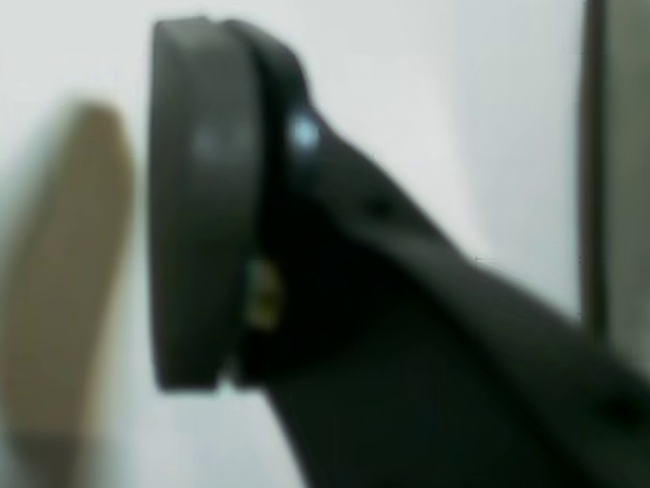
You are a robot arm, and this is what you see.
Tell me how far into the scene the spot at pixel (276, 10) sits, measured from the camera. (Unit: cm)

14.4

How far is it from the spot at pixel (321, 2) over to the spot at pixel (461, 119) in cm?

4.4

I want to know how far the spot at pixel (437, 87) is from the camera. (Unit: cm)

17.5

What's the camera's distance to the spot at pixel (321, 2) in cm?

15.0

